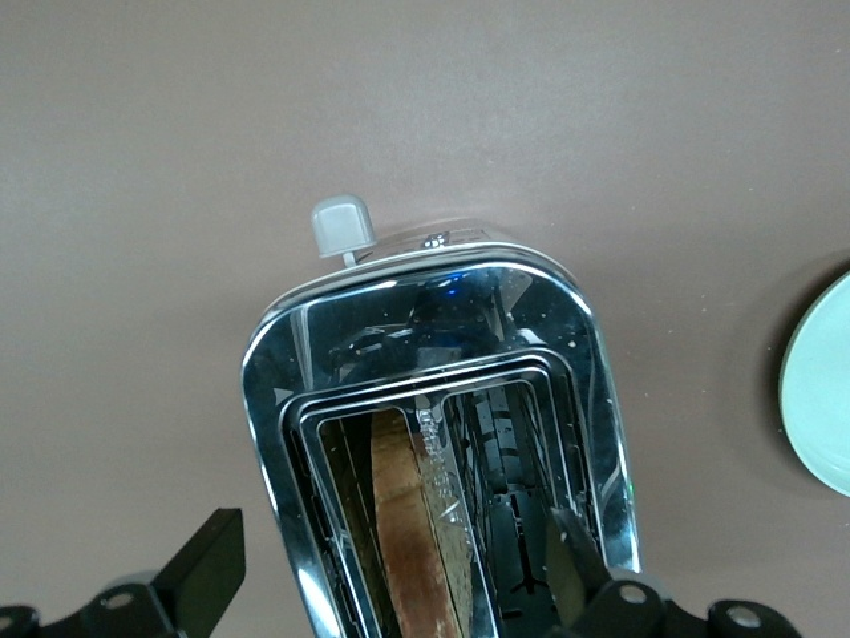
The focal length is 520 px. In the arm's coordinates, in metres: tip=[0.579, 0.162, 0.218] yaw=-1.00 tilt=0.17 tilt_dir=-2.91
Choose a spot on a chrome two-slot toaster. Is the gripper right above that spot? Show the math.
Chrome two-slot toaster: at (432, 402)
Where the gripper would land: (408, 458)
Error right in the picture: about 0.009 m
Error up in the picture: about 0.020 m
Picture right, in the arm's axes = (cos(yaw), sin(yaw)) = (cos(-1.00), sin(-1.00)) = (0.540, -0.841)
Picture up, in the arm's axes = (-sin(yaw), cos(yaw)) = (0.841, 0.540)
Move = error right * picture right + error up * picture up = 0.009 * (0.540, -0.841) + 0.020 * (0.841, 0.540) = (0.022, 0.003) m
New position = tip + move = (0.579, 0.162) + (0.022, 0.003) = (0.601, 0.165) m
Length of the move = sqrt(0.022^2 + 0.003^2) = 0.022 m
Lined up (within 0.02 m)? 0.022 >= 0.02, so no
